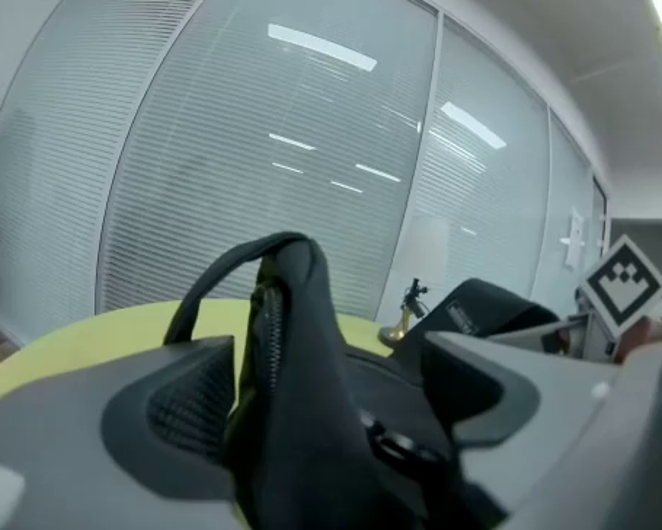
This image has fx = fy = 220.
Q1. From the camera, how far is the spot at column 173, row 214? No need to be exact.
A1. I'd say 63 centimetres.

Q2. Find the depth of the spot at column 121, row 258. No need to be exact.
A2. I'd say 60 centimetres.

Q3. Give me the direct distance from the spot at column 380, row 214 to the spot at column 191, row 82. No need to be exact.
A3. Around 88 centimetres.

